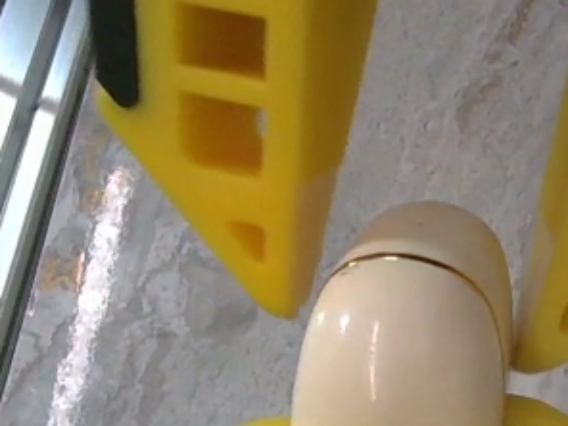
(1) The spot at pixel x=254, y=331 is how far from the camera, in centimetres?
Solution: Around 29.5 centimetres
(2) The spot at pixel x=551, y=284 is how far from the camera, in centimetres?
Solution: Around 8.4 centimetres
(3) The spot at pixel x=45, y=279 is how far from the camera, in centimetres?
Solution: Around 30.7 centimetres
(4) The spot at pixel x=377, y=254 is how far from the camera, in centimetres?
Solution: Around 8.2 centimetres
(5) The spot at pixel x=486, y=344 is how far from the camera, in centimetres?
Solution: Around 7.6 centimetres
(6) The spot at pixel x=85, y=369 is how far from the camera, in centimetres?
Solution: Around 29.2 centimetres
